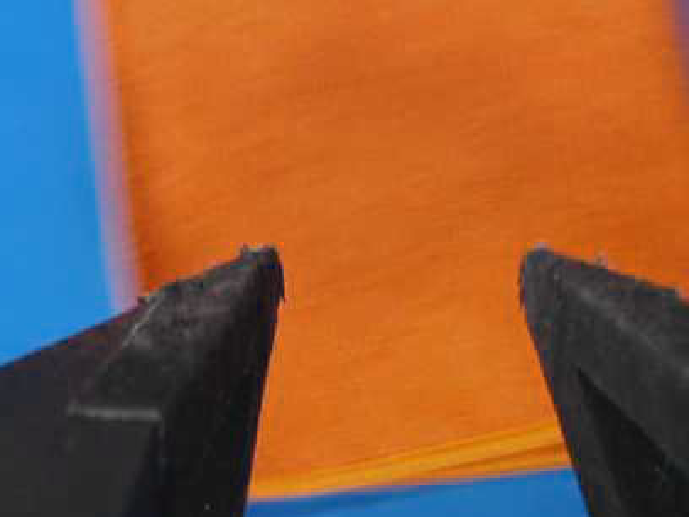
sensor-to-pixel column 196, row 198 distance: 29 cm
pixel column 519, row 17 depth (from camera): 28 cm
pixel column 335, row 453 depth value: 27 cm
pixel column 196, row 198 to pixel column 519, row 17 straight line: 10 cm
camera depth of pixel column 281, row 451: 27 cm
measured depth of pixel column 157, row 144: 30 cm
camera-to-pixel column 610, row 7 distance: 28 cm
